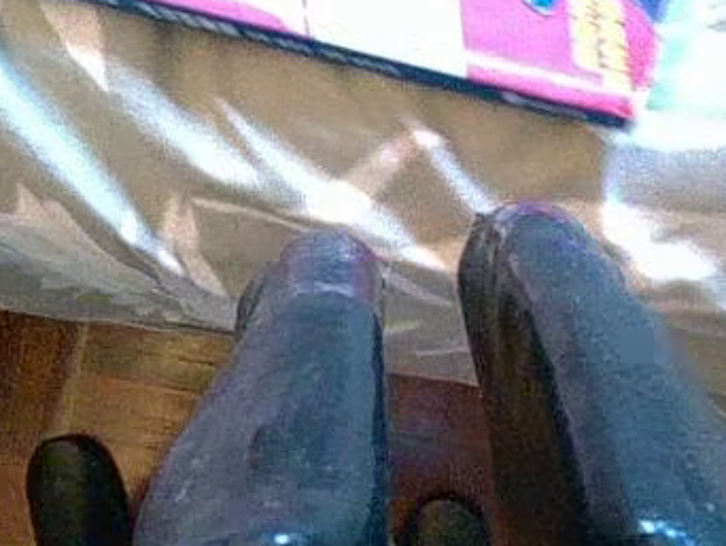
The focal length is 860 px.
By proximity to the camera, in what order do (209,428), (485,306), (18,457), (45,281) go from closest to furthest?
1. (209,428)
2. (485,306)
3. (45,281)
4. (18,457)

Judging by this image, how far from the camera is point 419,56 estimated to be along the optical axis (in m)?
0.257

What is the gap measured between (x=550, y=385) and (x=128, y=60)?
0.804 ft

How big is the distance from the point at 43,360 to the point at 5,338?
0.039m

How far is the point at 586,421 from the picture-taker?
0.060 metres

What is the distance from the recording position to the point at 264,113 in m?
0.278

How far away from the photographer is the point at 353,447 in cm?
6.0

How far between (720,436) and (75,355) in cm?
72.7

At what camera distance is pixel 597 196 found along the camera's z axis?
0.891ft

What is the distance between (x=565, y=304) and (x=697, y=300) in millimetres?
237

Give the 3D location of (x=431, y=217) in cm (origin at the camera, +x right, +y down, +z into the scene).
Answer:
(2.3, -1.8, 28.3)

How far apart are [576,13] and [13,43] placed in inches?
7.03

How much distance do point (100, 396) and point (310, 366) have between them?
0.704 meters

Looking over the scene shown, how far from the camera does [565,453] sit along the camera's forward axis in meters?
0.061

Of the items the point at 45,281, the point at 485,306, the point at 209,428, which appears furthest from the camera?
the point at 45,281

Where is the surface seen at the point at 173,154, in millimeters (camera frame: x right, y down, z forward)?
(-64, -39, 290)

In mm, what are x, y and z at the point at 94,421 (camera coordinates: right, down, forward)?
(-229, 128, 727)

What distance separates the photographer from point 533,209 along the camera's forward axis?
9.1 centimetres

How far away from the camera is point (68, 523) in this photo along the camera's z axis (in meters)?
0.689

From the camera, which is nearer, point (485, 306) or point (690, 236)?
point (485, 306)

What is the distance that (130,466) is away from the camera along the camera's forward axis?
0.723 metres

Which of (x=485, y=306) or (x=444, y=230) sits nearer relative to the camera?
(x=485, y=306)
